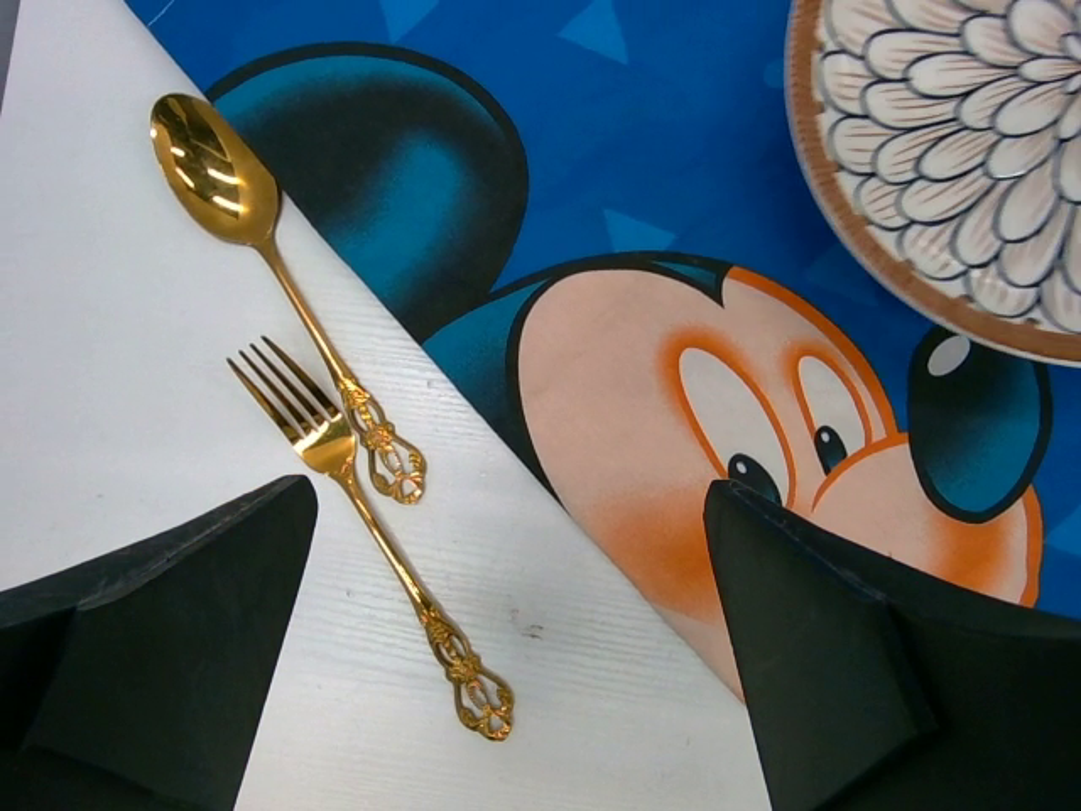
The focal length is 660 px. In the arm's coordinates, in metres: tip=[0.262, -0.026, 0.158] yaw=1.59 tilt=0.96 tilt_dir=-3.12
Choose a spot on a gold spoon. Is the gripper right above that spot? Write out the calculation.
Gold spoon: pixel (255, 222)
Where the gripper would land: (522, 481)
Gap right in the image ≈ -0.119 m
Gap up in the image ≈ 0.114 m
Image right, in the arm's axes = (cos(yaw), sin(yaw)) = (cos(1.59), sin(1.59)) = (-0.019, 1.000)
Image up, in the arm's axes = (-sin(yaw), cos(yaw)) = (-1.000, -0.019)
Move = gap right × image right + gap up × image up = -0.119 × (-0.019, 1.000) + 0.114 × (-1.000, -0.019) = (-0.112, -0.121) m
Target = tip + move = (0.262, -0.026) + (-0.112, -0.121) = (0.150, -0.147) m
Length of the move = √((-0.112)² + (-0.121)²) = 0.165 m
Lined up (within 0.02 m)? 0.165 ≥ 0.02, so no
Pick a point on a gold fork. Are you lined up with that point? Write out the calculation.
Gold fork: pixel (363, 509)
Where the gripper would land: (522, 481)
Gap right in the image ≈ -0.071 m
Gap up in the image ≈ -0.013 m
Image right, in the arm's axes = (cos(yaw), sin(yaw)) = (cos(1.59), sin(1.59)) = (-0.019, 1.000)
Image up, in the arm's axes = (-sin(yaw), cos(yaw)) = (-1.000, -0.019)
Move = gap right × image right + gap up × image up = -0.071 × (-0.019, 1.000) + (-0.013) × (-1.000, -0.019) = (0.014, -0.071) m
Target = tip + move = (0.262, -0.026) + (0.014, -0.071) = (0.276, -0.097) m
Length of the move = √(0.014² + (-0.071)²) = 0.072 m
Lined up (within 0.02 m)? 0.072 ≥ 0.02, so no
